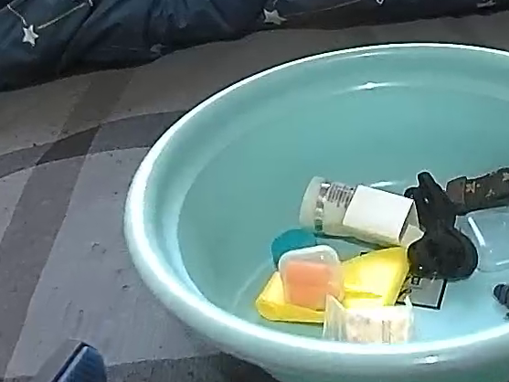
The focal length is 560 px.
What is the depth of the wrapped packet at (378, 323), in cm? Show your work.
True size: about 4.4 cm
Edge pixels: (324, 319), (412, 327)
Size in pixels = sqrt((412 - 324)^2 + (327 - 319)^2) = 88 px
Depth = focal length * true size / size in pixels = 560 * 4.4 / 88 = 28.0 cm
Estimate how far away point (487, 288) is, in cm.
31.5
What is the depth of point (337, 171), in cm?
39.0
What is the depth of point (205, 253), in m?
0.305
